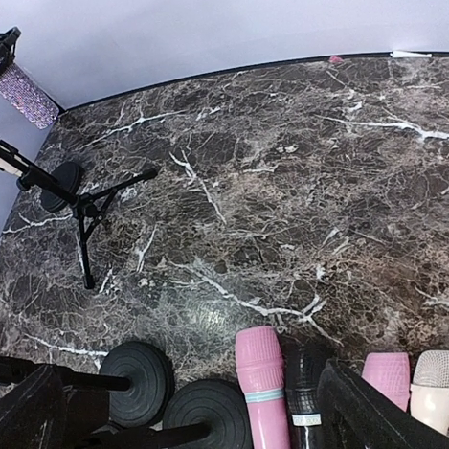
**Question:** If the camera were level and pointing due north, would the black mic at (x=305, y=362) be toward the east or west?
**Answer:** East

**Question:** If you rotated the image a half turn, which side of the beige microphone at (x=437, y=387) would the black mic at (x=305, y=362) be on, right or left?
**Answer:** Right

**Question:** Suppose the image is cut down the middle and the two halves trade places. Would the beige microphone at (x=437, y=387) then sit in the left-hand half?
**Answer:** Yes

